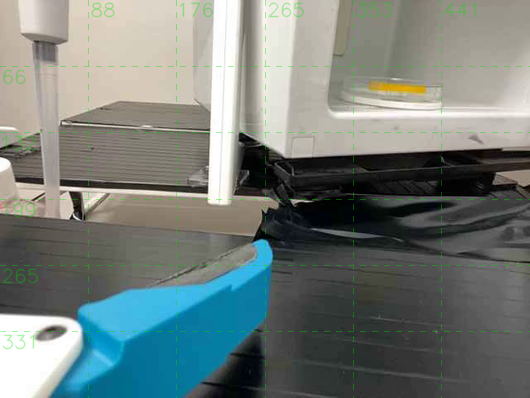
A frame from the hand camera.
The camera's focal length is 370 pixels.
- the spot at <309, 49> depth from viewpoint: 27.3 centimetres
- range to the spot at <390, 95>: 33.6 centimetres
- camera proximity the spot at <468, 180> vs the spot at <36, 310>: the spot at <36, 310>
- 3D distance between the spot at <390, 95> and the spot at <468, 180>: 13.7 centimetres
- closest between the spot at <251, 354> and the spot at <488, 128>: the spot at <251, 354>
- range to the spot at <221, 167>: 31.0 centimetres
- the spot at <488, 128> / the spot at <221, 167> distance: 25.2 centimetres
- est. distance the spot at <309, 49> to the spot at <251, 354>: 21.1 centimetres
